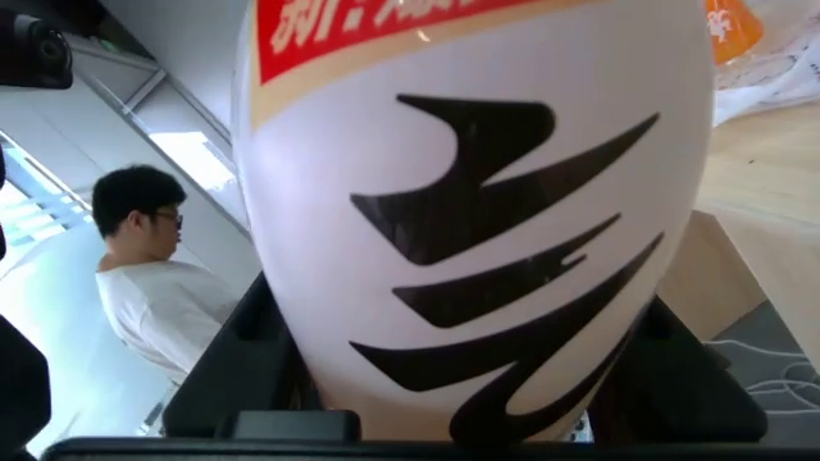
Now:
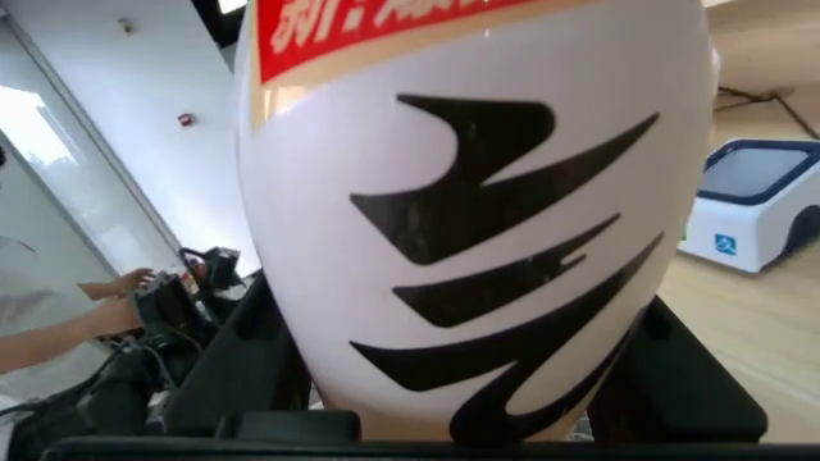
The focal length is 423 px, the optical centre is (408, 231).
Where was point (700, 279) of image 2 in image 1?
out of view
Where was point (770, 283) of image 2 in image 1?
out of view
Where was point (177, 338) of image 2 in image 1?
hidden
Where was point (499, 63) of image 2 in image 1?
moved
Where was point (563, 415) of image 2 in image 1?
on the gripper
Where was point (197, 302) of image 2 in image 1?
hidden
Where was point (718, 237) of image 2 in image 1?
out of view
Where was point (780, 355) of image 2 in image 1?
out of view
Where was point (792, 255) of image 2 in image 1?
out of view
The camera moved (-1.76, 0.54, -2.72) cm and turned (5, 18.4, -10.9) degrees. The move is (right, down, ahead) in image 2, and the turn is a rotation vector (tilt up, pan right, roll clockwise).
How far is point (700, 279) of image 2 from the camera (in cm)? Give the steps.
In image 1: out of view, so can't triangulate
Estimated depth ≈ 37.8 cm
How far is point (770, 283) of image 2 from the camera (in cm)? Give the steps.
In image 1: out of view, so can't triangulate
Estimated depth ≈ 34.1 cm
